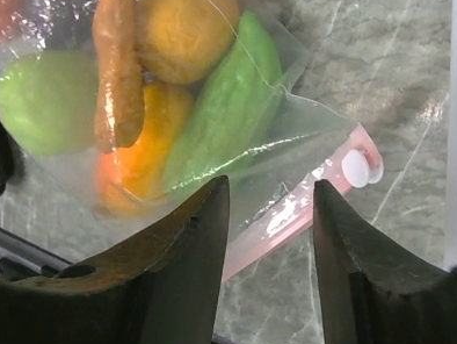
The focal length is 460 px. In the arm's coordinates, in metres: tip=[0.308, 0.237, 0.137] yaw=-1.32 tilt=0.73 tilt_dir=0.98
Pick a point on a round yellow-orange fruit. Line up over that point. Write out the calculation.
Round yellow-orange fruit: pixel (189, 13)
Spot straight below the gripper: (393, 99)
Gap right in the picture ~ -0.095 m
Gap up in the picture ~ 0.045 m
Picture right, in the arm's axes = (cos(yaw), sin(yaw)) = (cos(-1.32), sin(-1.32)) = (0.248, -0.969)
Picture up, in the arm's axes = (-sin(yaw), cos(yaw)) = (0.969, 0.248)
Move = gap right * picture right + gap up * picture up = -0.095 * (0.248, -0.969) + 0.045 * (0.969, 0.248) = (0.020, 0.103) m
New position = tip + move = (0.308, 0.237) + (0.020, 0.103) = (0.328, 0.340) m
Length of the move = sqrt(0.020**2 + 0.103**2) = 0.105 m
Lined up already (within 0.02 m)? 0.105 >= 0.02, so no
